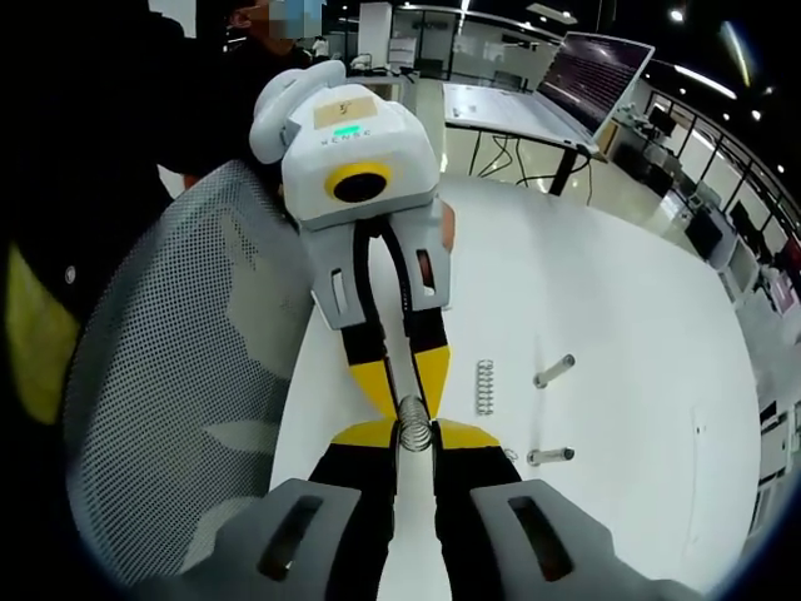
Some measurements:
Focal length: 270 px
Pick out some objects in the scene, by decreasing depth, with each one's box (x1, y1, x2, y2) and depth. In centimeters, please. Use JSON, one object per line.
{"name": "metal cylindrical pin", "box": [534, 354, 576, 389], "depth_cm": 23.1}
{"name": "metal cylindrical pin", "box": [527, 447, 574, 466], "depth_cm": 18.9}

